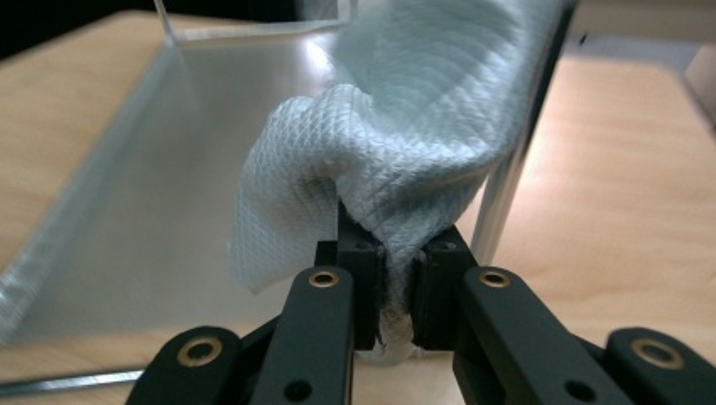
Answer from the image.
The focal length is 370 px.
The distance between the lens and the spot at [70, 140] is 354mm.
The distance of the spot at [499, 301] from the spot at [330, 341] is about 32mm.
For the spot at [590, 286] versus the spot at [499, 301], the deeper object is the spot at [590, 286].
The spot at [318, 88] and the spot at [590, 286] sit about 324mm from each other.
The spot at [37, 259] sits 250mm from the camera.
